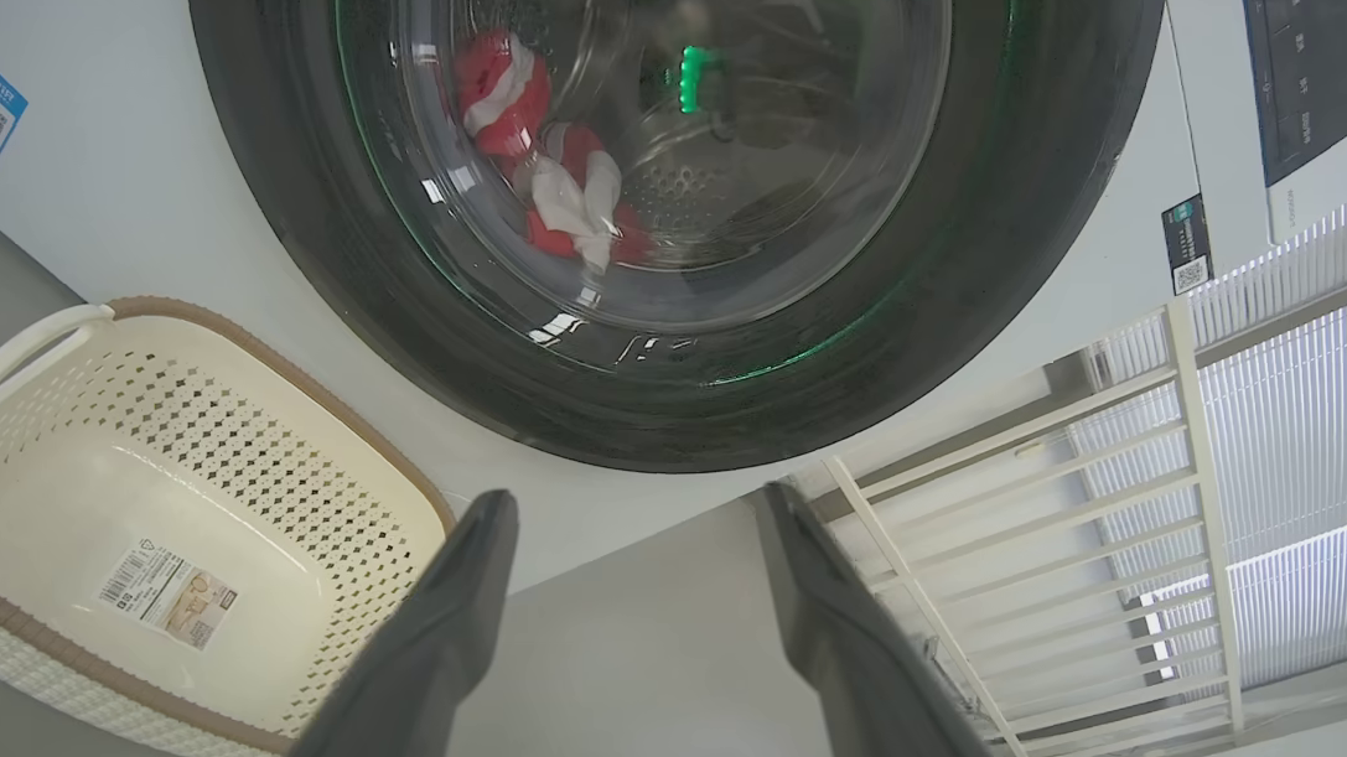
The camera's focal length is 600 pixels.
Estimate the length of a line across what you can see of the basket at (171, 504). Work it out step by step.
Actual size ~ 24.0 cm
Endpoints: (34, 697), (278, 355)
Size in pixels = sqrt((278 - 34)**2 + (697 - 355)**2) = 420 px
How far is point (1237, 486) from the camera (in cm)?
159.8
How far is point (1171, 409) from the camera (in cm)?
138.1
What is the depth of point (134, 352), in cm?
36.9
